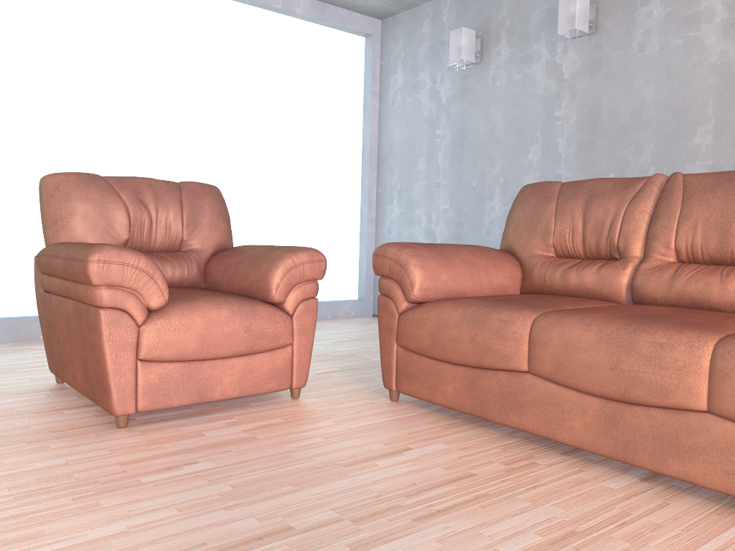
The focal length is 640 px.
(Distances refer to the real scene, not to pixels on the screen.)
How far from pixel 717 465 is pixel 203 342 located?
164cm

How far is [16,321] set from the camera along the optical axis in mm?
3721

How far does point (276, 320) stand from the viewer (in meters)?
2.48

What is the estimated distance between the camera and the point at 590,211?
268 cm

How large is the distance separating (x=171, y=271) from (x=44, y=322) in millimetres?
559

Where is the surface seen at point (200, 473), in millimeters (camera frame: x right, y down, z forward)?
(-467, 554, 1782)

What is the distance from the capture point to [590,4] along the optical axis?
3.77 meters

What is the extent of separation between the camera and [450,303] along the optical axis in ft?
7.77

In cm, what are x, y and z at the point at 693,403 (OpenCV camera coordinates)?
(85, 33, 165)

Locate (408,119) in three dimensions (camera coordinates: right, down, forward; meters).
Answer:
(0.32, -1.24, 5.04)

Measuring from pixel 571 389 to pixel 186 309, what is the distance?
1329 mm

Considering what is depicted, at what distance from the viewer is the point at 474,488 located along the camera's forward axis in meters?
1.73

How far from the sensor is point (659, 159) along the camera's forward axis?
348 cm

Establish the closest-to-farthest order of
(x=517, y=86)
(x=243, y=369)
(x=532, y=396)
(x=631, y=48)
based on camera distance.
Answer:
(x=532, y=396), (x=243, y=369), (x=631, y=48), (x=517, y=86)

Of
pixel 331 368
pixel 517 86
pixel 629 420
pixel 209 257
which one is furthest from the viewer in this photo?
pixel 517 86

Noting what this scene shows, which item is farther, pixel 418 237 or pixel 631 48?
pixel 418 237

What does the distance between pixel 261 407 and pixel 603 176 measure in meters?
2.45

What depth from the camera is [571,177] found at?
3905mm

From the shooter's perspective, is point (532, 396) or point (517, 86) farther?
point (517, 86)

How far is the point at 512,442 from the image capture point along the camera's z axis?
213 centimetres

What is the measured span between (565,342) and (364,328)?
2808 mm

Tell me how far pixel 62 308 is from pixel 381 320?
123cm

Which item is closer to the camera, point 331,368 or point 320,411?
point 320,411
